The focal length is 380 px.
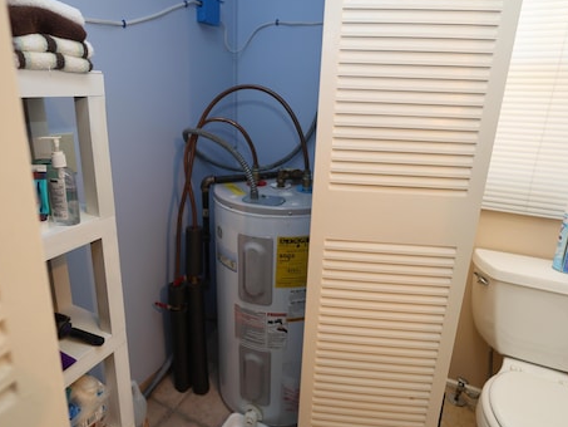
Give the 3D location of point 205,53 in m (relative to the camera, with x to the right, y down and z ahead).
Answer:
(-0.35, -0.70, 1.60)

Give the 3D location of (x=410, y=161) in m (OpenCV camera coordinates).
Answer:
(0.32, -0.13, 0.95)

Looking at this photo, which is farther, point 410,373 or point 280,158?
point 280,158

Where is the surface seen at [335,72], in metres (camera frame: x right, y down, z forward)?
(0.12, -0.34, 0.91)

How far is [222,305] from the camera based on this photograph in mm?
1527

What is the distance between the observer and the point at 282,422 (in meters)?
1.58

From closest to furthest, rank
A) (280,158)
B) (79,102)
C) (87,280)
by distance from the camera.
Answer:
(79,102)
(87,280)
(280,158)

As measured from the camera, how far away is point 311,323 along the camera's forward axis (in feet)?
3.65

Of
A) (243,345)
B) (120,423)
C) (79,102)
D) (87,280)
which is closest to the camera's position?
(79,102)

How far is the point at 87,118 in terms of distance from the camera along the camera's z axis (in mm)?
784

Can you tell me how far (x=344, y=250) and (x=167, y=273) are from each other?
0.94 m

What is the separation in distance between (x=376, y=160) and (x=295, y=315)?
28.5 inches

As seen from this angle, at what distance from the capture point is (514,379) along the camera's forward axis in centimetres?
122

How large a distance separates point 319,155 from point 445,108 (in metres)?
0.32

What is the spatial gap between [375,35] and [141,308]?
1321mm

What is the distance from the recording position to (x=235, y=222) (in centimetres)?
134

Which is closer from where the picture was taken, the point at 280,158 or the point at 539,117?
the point at 539,117

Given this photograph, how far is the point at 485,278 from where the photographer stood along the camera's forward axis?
1.36m

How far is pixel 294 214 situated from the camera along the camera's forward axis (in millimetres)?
1296

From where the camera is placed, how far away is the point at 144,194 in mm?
1459

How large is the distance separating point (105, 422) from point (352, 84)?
1.10 m

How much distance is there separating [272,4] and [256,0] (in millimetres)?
84

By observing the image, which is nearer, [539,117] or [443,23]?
[443,23]
